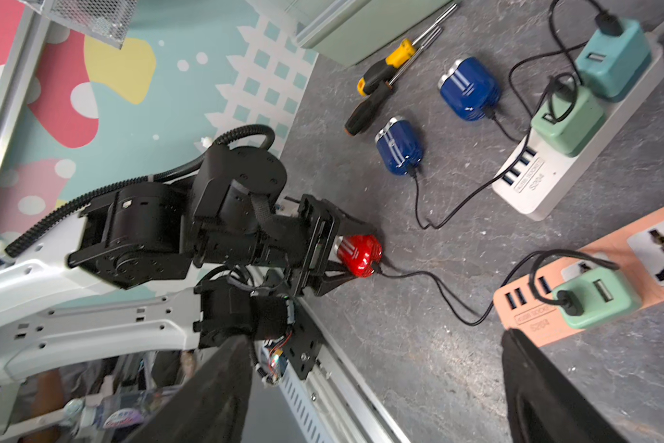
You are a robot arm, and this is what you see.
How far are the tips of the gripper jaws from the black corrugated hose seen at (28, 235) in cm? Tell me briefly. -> roughly 34.2 centimetres
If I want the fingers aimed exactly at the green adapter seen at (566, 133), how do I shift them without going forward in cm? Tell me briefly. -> Move the gripper 14.5 centimetres right and 0.8 centimetres up.
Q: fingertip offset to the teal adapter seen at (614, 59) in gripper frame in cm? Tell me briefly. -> Approximately 16.8 centimetres right, 5.7 centimetres up and 17.6 centimetres forward.
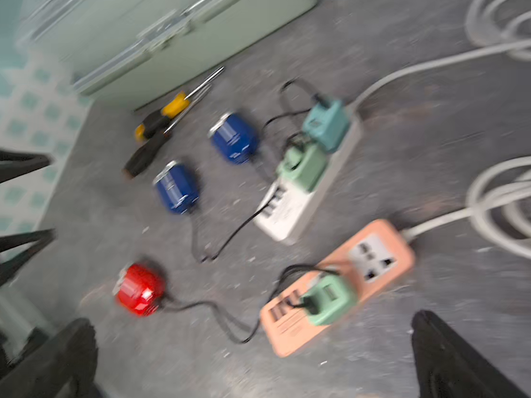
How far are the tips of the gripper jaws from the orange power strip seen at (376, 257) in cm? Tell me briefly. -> roughly 24.3 centimetres
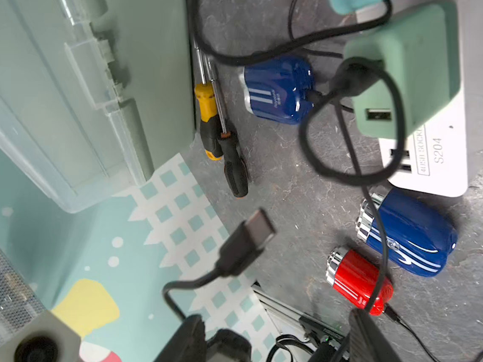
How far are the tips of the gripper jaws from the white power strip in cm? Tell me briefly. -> roughly 12.7 centimetres
